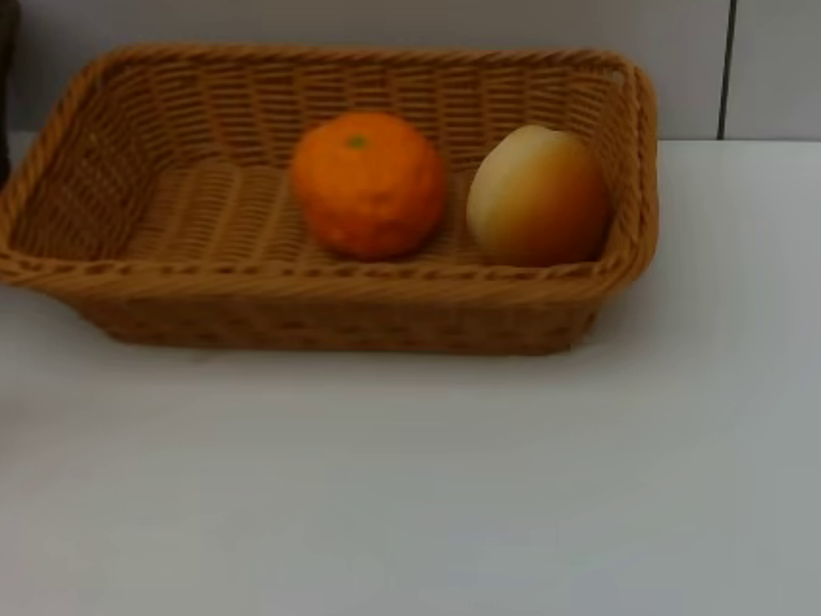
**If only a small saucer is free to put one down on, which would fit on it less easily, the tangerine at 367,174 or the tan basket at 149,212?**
the tan basket

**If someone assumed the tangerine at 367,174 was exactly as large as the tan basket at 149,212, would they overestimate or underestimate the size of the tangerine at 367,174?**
overestimate

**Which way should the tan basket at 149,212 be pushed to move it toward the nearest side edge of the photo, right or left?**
left

